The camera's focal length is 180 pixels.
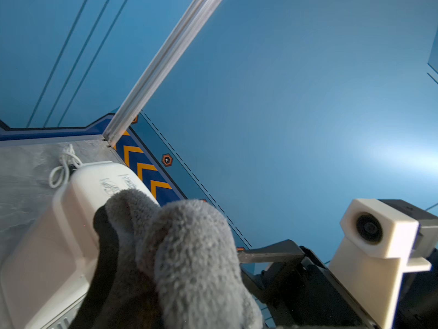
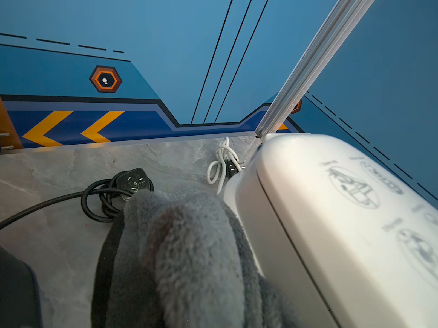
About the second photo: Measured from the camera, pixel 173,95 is 14.6 in away.
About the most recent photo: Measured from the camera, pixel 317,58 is 18.2 in away.
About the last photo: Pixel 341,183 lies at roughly 3.6 in from the camera.
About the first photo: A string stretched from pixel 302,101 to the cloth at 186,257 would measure 22.3 in.
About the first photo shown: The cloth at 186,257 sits 2.1 in from the camera.
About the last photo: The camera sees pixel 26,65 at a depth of 8.4 in.
